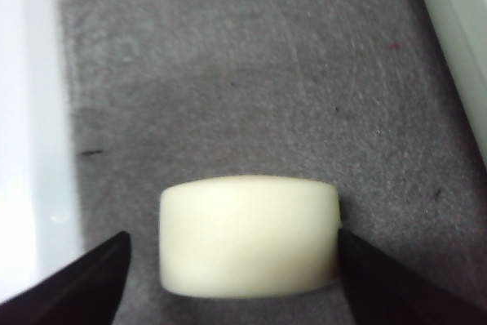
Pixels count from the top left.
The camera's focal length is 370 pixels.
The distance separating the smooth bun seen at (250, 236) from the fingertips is 2 cm.
